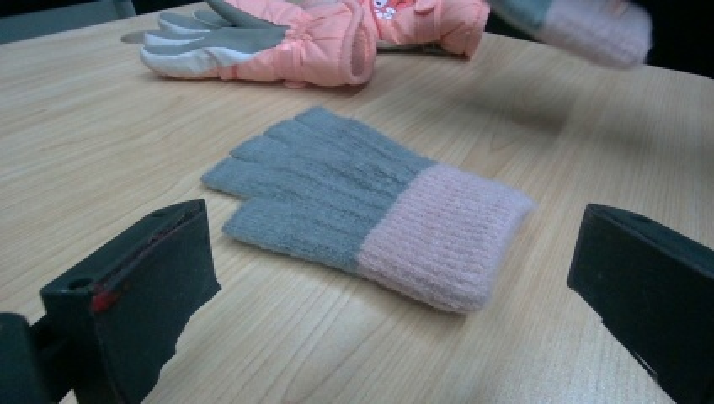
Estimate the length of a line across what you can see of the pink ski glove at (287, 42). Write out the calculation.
True size: about 20.0 cm
Edges: (145, 42), (372, 42)
Size in the image = 372 - 145 = 227 px
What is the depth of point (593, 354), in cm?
13.2
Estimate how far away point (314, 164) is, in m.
0.201
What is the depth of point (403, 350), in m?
0.132
